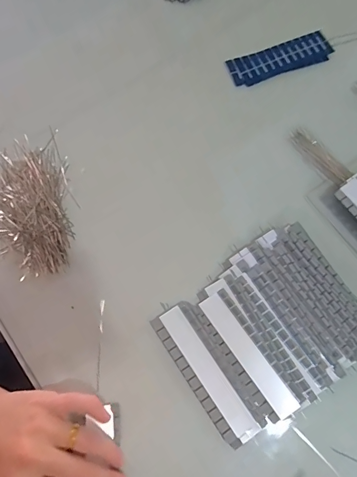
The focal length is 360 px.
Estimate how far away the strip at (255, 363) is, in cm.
34.5
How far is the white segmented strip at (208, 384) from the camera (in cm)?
34.1
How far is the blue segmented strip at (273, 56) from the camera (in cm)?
45.6
